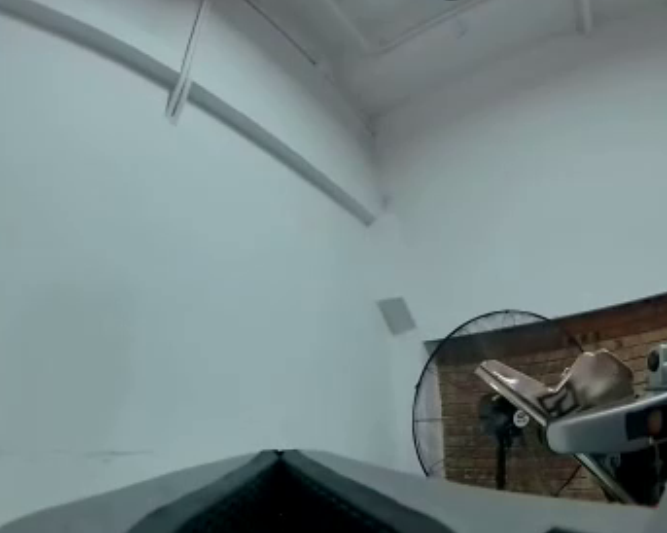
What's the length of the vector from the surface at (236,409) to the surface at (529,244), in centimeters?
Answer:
155.5 cm
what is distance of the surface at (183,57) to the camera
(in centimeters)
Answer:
That's 84.5 cm.
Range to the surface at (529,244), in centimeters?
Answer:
144.1 cm or so.
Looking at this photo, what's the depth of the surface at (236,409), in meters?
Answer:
I'd estimate 0.706 m.
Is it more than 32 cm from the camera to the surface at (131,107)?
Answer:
yep
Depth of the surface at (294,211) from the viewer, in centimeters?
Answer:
It's about 120.7 cm away.
